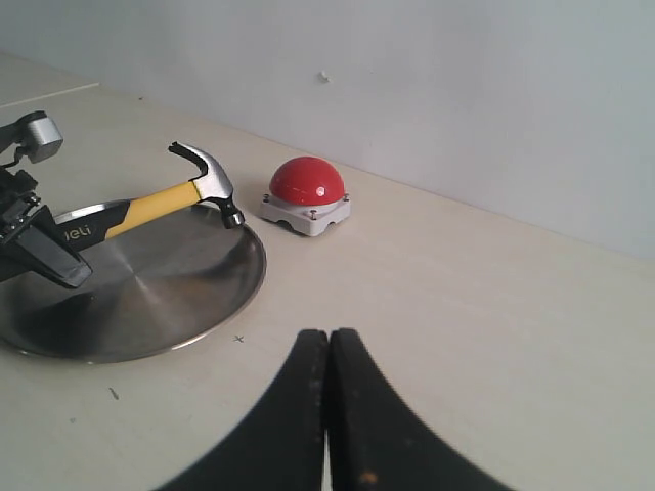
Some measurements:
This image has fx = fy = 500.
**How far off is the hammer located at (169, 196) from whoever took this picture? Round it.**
0.48 m

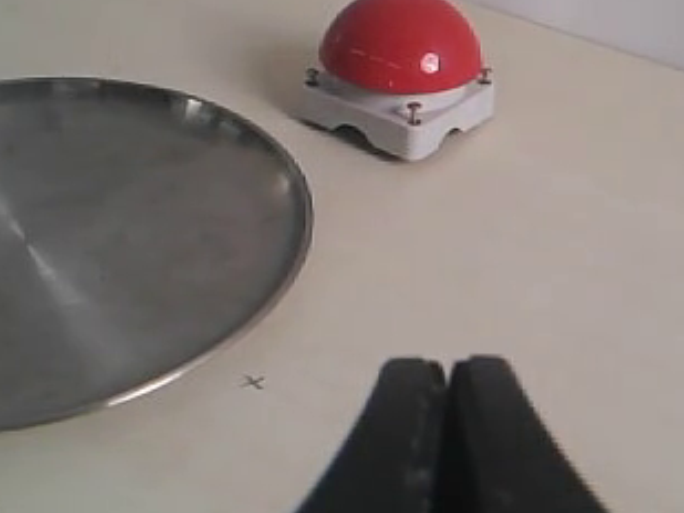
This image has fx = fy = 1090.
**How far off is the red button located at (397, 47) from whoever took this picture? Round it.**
0.57 m

